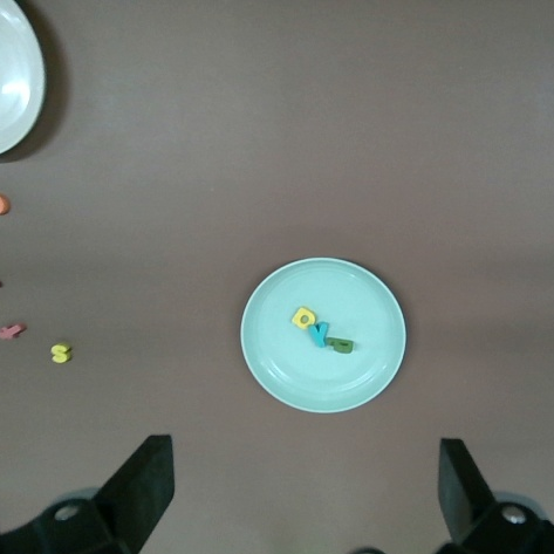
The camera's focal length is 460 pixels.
[request] Is the gripper's aim off the plate at (309,377) by no more than 2 in? Yes or no?
[reply] no
[request] The plate at (309,377) — how far ahead of the fingertips along the approach axis?
[reply] The plate at (309,377) is 16 in ahead.
